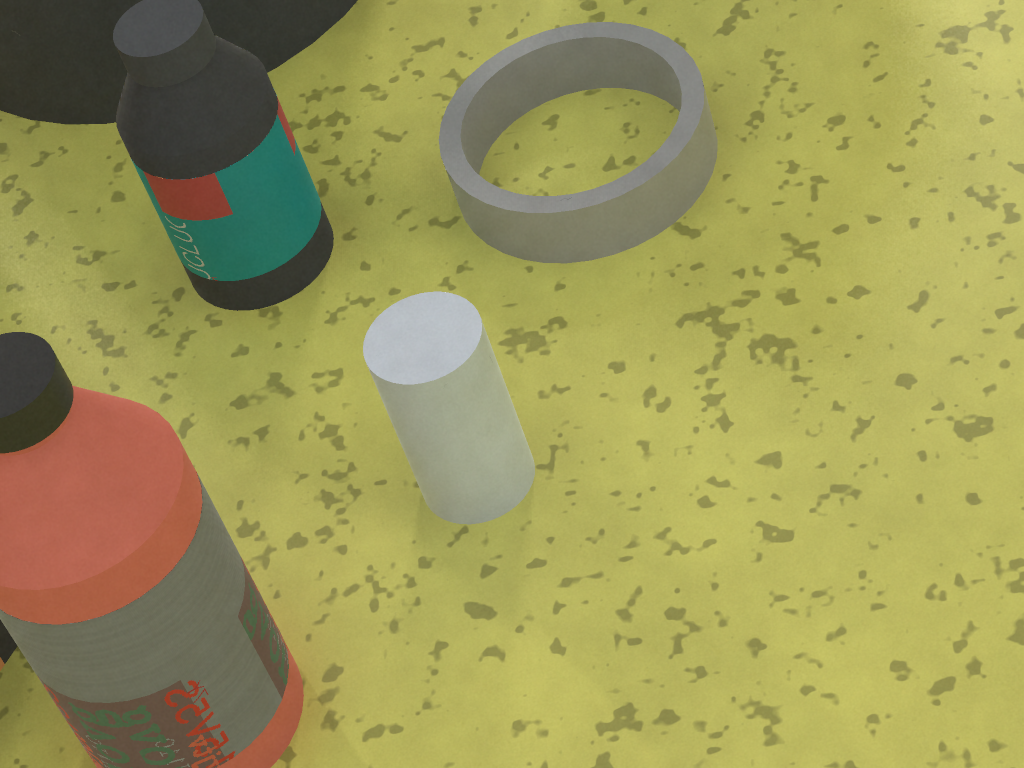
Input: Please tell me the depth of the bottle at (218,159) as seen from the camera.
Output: 85.5 cm
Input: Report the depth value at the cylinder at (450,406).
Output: 77.9 cm
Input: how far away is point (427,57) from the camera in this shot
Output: 96.9 cm
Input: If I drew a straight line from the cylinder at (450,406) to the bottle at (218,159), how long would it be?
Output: 13.3 cm
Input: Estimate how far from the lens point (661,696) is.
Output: 76.0 cm
